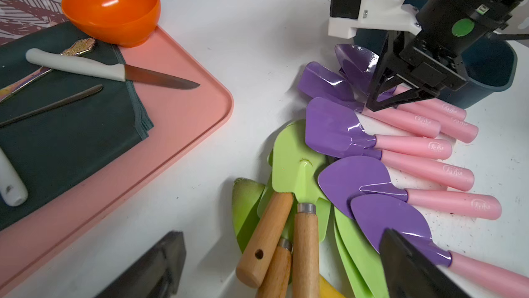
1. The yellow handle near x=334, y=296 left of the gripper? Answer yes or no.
no
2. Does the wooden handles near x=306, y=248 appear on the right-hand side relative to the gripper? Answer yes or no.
yes
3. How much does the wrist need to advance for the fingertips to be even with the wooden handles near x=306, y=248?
approx. 5.2 centimeters
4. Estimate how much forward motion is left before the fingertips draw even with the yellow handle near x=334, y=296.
approx. 3.2 centimeters
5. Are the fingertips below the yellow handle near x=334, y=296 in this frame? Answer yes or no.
no
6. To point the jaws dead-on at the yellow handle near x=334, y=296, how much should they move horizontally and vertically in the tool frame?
right by 4.3 centimeters, then down by 11.4 centimeters
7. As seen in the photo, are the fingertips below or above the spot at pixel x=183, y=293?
above
